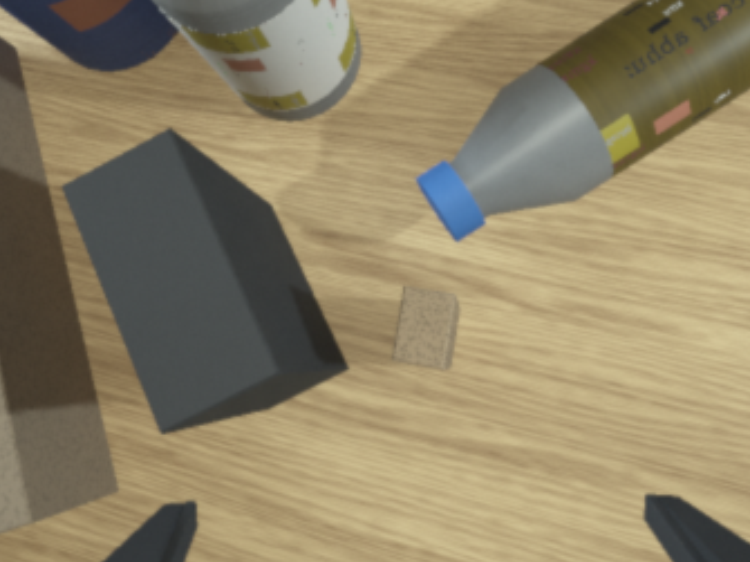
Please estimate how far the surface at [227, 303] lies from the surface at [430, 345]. around 0.069 meters
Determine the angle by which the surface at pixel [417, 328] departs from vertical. around 90°
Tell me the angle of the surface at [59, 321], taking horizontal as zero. around 90°
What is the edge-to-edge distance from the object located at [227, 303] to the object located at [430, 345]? around 0.026 meters
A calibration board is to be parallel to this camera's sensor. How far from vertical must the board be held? around 80°
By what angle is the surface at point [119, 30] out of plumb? around 0°
